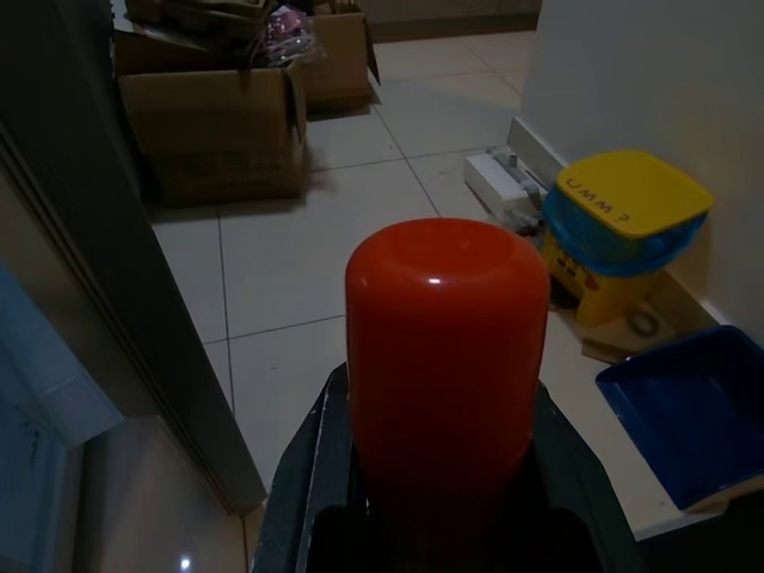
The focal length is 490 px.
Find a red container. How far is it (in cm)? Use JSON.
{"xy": [447, 293], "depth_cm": 5.9}
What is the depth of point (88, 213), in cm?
30.1
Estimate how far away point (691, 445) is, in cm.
82.4
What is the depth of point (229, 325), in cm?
99.0
